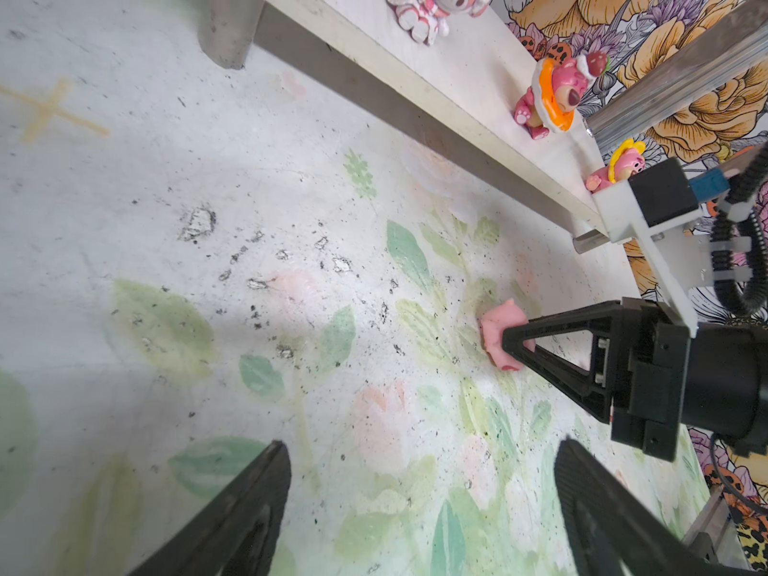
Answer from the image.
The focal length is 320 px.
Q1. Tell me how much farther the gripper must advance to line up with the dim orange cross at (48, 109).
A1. 7.5 cm from the fingertips.

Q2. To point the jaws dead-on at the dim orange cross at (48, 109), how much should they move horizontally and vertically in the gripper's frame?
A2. It's 14.0 cm to the left and 8.6 cm up in the gripper's frame.

